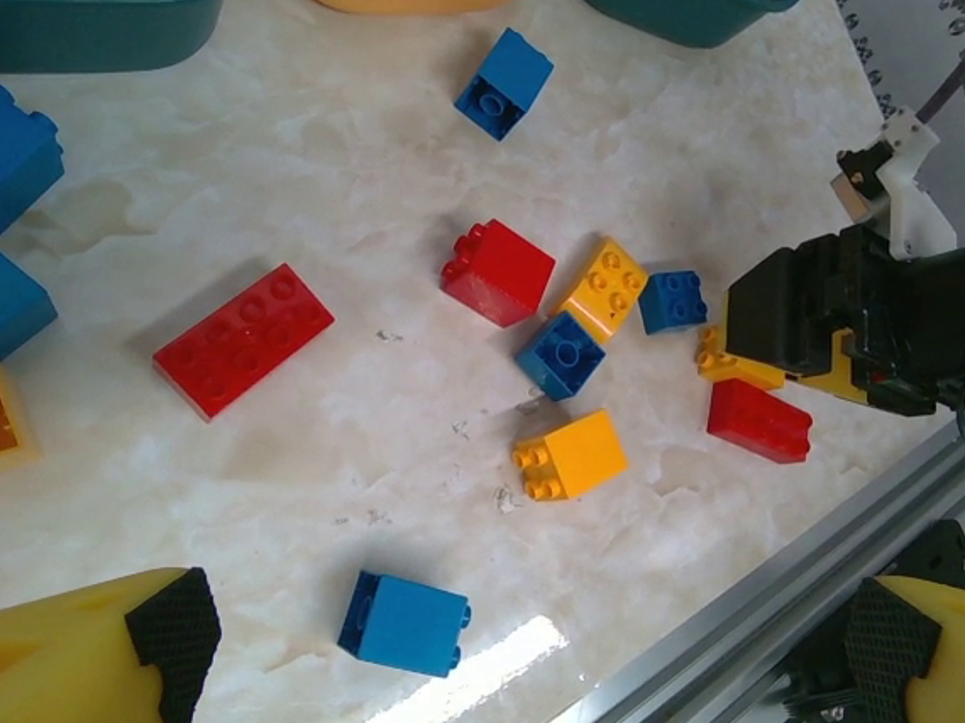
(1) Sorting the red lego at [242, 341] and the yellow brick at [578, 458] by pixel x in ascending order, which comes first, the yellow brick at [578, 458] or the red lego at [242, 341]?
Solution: the red lego
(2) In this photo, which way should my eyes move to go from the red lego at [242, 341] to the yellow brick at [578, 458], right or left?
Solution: right
